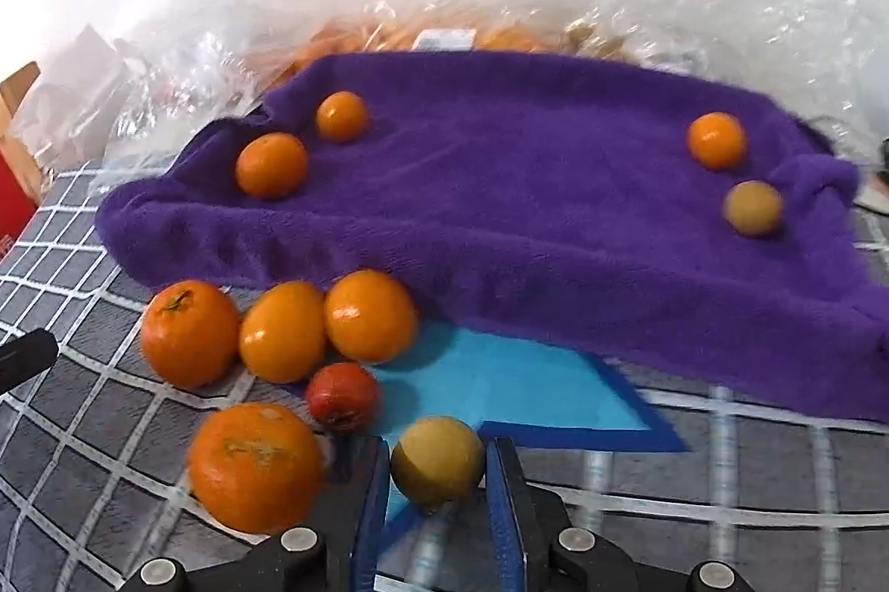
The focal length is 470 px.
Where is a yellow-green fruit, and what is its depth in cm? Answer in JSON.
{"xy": [439, 458], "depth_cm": 10.9}
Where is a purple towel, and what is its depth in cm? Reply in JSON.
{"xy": [540, 196], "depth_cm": 20.8}
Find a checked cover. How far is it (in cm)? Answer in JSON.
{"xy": [769, 537], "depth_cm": 10.4}
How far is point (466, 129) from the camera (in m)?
0.257
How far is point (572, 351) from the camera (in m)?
0.156
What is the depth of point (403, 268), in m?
0.158
